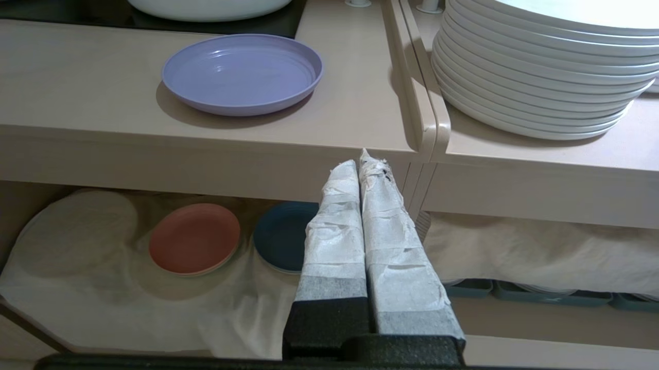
(1) Report the point-to-point distance between the point at x=115, y=336 and the white dinner plates at x=540, y=77.
Solution: Around 38.0 inches.
(2) Tell me the distance from the viewpoint to the white dinner plates at x=540, y=77.
Solution: It's 12.3 inches away.
(3) Who's farther from the camera here, the point at x=27, y=146 or the point at x=115, y=336?
Solution: Probably the point at x=115, y=336.
(4) Taking 40 inches as the threshold, is the point at x=131, y=99 beyond it from the camera?
Solution: No
